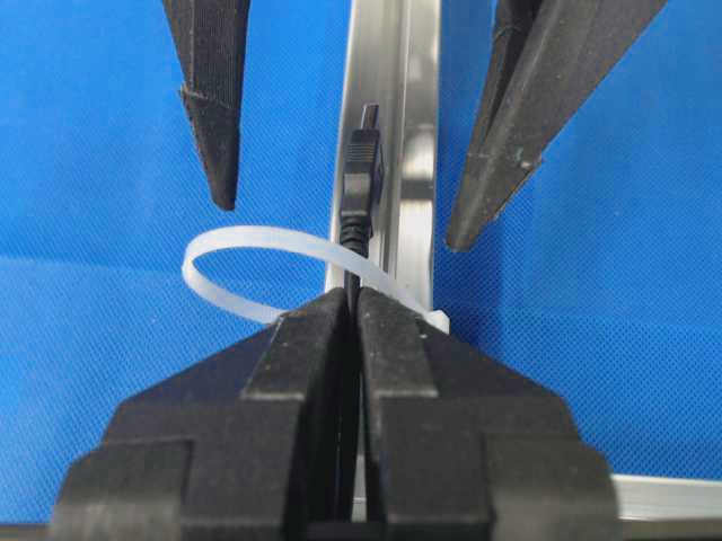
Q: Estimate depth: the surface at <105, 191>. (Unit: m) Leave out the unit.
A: 0.239
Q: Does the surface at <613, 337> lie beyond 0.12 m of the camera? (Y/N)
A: Y.
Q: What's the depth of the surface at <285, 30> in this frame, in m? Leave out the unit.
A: 0.270
